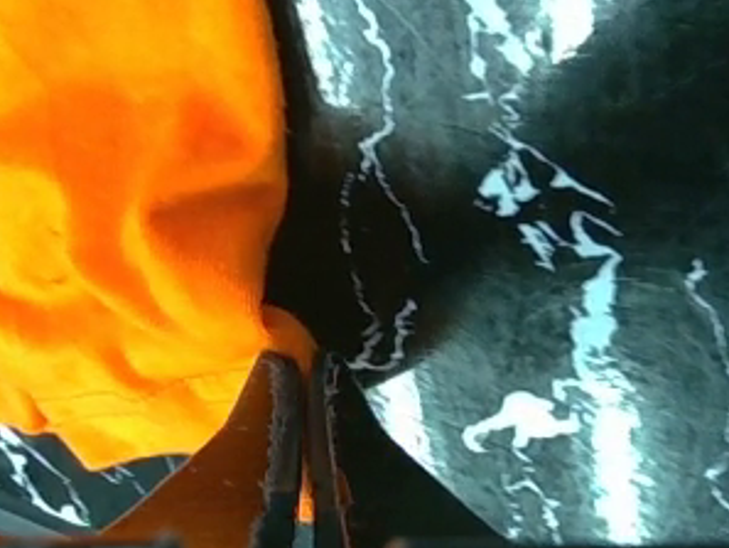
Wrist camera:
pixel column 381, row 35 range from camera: 13 cm
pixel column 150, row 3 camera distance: 14 cm
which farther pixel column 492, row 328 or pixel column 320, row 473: pixel column 492, row 328
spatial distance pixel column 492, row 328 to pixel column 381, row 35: 5 cm
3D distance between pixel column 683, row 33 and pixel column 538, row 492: 8 cm
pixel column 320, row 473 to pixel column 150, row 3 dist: 8 cm
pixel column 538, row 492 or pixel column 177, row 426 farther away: pixel column 177, row 426
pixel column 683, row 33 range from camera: 11 cm
